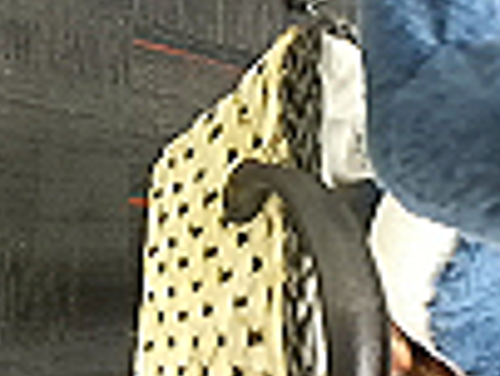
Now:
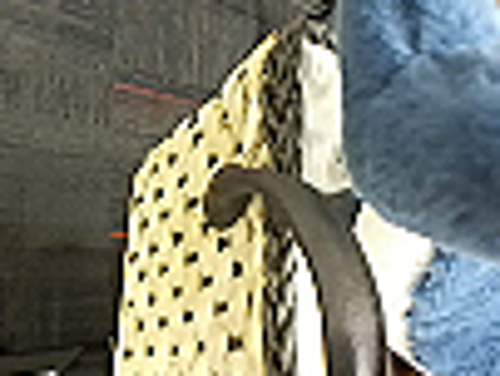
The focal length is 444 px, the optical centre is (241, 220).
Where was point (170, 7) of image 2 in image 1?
out of view
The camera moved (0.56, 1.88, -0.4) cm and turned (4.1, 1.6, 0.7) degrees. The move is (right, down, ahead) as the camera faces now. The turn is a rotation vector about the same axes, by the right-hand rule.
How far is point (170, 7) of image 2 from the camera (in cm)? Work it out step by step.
In image 1: out of view, so can't triangulate
Depth ≈ 102.9 cm
